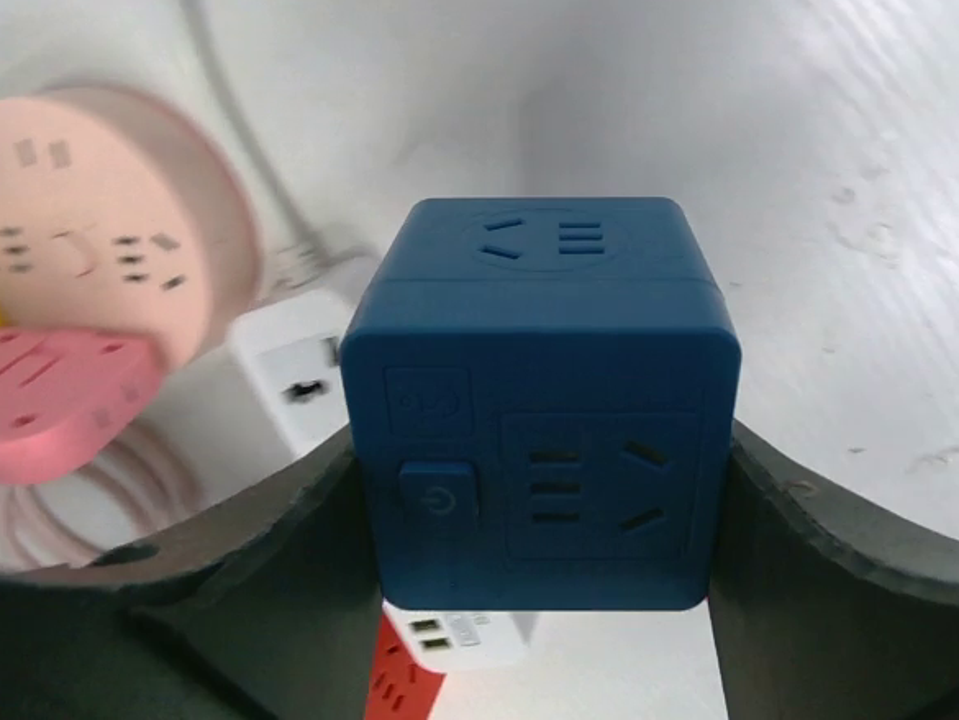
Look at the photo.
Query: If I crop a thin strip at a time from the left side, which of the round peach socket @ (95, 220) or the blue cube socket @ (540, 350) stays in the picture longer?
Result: the blue cube socket
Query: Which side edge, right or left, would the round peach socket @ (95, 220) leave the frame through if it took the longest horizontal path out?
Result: right
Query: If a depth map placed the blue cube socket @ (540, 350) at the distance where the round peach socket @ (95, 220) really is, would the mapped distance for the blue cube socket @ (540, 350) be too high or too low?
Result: too high
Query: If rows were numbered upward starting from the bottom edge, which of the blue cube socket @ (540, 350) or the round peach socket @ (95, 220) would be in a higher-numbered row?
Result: the round peach socket
